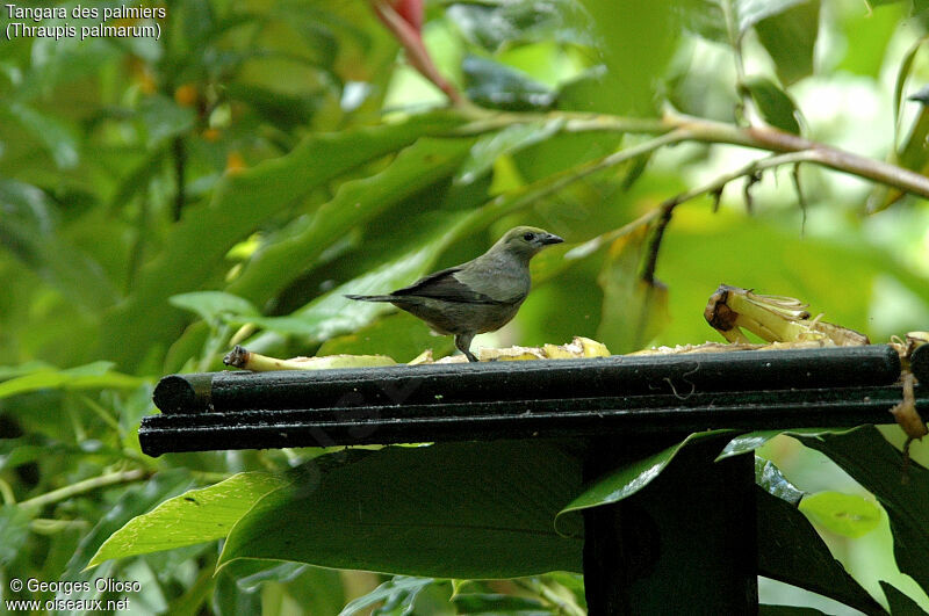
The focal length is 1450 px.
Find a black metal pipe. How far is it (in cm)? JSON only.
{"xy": [523, 421], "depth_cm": 97.2}
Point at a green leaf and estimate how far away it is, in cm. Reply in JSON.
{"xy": [422, 512], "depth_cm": 117.0}
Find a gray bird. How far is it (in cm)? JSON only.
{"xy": [475, 289], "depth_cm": 117.9}
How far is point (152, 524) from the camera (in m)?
1.17
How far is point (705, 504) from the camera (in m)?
1.08
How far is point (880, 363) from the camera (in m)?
0.93
